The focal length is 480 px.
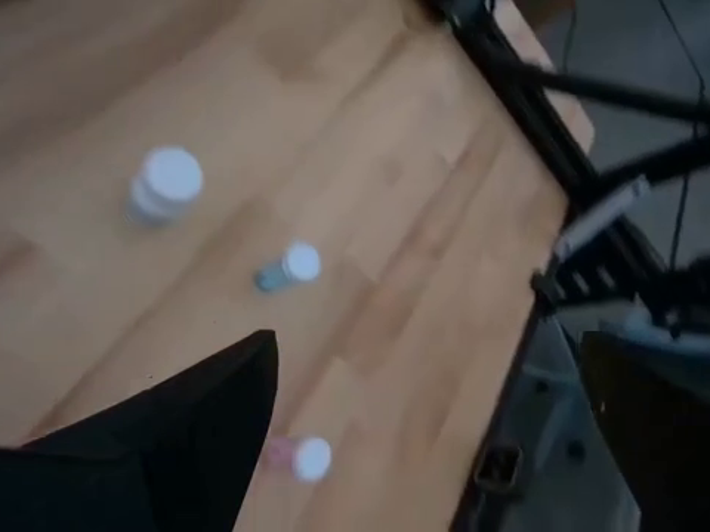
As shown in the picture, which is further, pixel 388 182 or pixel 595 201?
pixel 595 201

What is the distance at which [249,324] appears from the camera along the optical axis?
1.232 feet

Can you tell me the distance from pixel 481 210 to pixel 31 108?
43.8cm

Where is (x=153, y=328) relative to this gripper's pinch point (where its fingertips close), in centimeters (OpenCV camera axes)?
(-15.5, 2.3, 22.8)

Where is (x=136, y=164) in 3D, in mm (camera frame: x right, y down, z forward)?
(-154, -72, 353)

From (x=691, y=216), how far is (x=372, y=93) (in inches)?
144.07

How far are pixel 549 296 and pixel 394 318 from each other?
257 millimetres

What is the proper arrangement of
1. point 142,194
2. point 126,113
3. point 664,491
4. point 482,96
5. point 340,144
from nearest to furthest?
point 664,491
point 142,194
point 126,113
point 340,144
point 482,96

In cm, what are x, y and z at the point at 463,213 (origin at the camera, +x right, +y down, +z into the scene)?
(12.7, -6.1, 54.9)

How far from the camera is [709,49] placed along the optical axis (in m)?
4.032

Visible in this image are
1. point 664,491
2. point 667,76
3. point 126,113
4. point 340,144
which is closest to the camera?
point 664,491

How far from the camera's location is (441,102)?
0.566m

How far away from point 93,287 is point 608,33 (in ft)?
11.986

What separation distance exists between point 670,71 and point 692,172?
3901 millimetres

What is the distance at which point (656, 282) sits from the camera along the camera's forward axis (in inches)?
29.94

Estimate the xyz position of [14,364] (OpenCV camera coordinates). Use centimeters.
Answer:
(-19.6, 5.7, 29.0)

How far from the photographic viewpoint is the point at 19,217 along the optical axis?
0.307m

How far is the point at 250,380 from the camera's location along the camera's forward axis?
0.296 feet

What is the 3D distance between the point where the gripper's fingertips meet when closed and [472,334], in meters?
0.425

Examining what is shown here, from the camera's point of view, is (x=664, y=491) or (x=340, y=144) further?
(x=340, y=144)

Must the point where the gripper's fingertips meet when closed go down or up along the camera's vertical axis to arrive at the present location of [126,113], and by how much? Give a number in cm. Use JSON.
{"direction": "up", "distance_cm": 13.0}

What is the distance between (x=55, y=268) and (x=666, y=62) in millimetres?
4484

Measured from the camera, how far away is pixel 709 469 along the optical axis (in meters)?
0.066

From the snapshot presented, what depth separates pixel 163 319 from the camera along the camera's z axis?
13.42 inches

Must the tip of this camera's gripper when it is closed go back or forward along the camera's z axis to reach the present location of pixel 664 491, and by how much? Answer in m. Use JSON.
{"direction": "back", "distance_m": 0.033}

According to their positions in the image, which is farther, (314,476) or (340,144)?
(340,144)

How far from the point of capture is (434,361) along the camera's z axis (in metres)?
0.476
